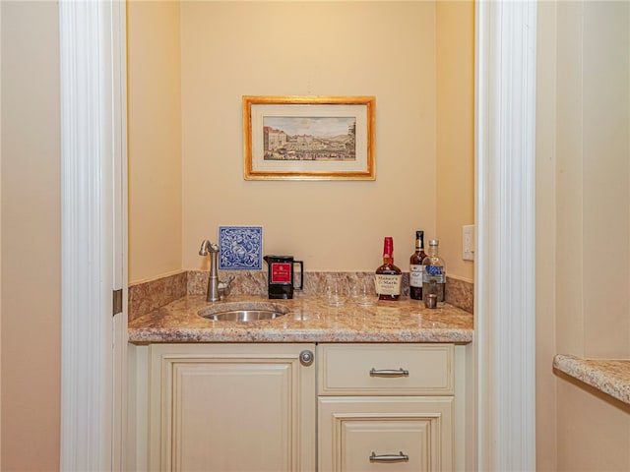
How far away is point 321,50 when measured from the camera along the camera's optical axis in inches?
65.4

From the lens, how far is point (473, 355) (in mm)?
987

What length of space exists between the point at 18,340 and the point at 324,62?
153cm

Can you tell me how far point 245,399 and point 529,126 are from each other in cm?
106

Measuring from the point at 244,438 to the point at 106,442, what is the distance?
360mm

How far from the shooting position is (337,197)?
5.46ft

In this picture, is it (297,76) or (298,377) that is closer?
(298,377)

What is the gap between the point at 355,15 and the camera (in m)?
1.67

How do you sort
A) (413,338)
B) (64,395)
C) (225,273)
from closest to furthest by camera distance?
(64,395) < (413,338) < (225,273)

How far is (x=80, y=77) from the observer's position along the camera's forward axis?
0.83 meters

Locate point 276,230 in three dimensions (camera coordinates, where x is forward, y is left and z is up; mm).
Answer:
(1660, 181, 25)

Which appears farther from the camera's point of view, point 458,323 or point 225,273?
point 225,273

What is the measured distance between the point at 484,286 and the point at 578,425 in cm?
37

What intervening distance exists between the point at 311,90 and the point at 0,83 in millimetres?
1176

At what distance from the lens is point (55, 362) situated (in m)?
0.84

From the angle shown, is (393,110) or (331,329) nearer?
(331,329)

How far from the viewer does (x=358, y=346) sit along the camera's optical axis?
1067 mm

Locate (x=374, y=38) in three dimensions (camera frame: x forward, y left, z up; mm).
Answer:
(1668, -278, 923)

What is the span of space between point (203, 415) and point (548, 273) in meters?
1.02

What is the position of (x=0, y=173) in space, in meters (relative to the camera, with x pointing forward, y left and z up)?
(0.73, 0.65, 0.13)

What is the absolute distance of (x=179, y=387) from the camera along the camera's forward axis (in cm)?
105

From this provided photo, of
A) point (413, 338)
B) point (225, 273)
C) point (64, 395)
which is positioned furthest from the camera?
point (225, 273)

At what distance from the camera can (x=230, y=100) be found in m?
1.66
